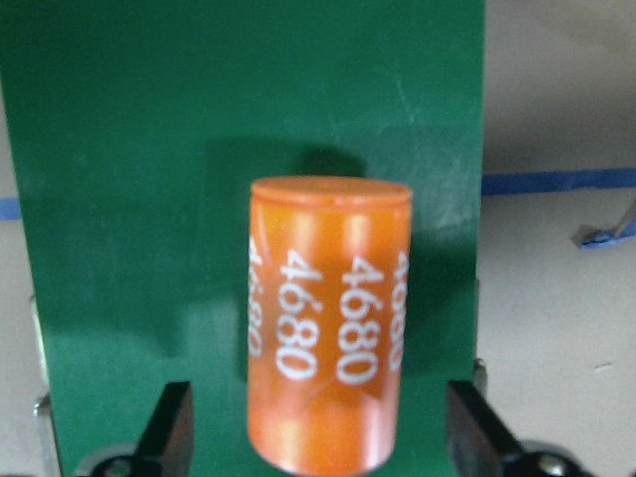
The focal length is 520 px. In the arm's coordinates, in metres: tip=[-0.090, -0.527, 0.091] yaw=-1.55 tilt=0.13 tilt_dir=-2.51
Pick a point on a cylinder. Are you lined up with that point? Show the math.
Cylinder: pixel (330, 236)
Spot straight below the gripper: (322, 396)
Error right in the picture: about -0.002 m
Error up in the picture: about 0.057 m
Picture right, in the arm's axes = (cos(yaw), sin(yaw)) = (cos(-1.55), sin(-1.55)) = (0.021, -1.000)
Picture up, in the arm's axes = (-sin(yaw), cos(yaw)) = (1.000, 0.021)
Move = error right * picture right + error up * picture up = -0.002 * (0.021, -1.000) + 0.057 * (1.000, 0.021) = (0.057, 0.003) m
Target = tip + move = (-0.090, -0.527) + (0.057, 0.003) = (-0.033, -0.524) m
Distance to move = sqrt(0.057^2 + 0.003^2) = 0.057 m
Lined up (within 0.02 m)? 0.057 >= 0.02, so no
